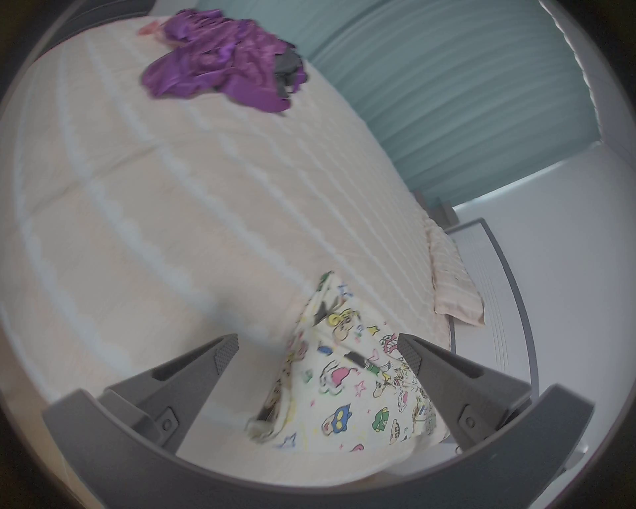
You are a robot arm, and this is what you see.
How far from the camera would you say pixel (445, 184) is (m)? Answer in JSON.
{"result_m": 1.281}
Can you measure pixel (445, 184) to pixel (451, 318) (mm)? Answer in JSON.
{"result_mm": 1178}
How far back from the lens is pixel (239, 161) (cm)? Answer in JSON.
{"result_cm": 18.9}
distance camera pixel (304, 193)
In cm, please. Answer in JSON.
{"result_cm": 25.6}
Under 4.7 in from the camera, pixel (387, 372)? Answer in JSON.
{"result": false}
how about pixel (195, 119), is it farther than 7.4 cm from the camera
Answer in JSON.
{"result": true}
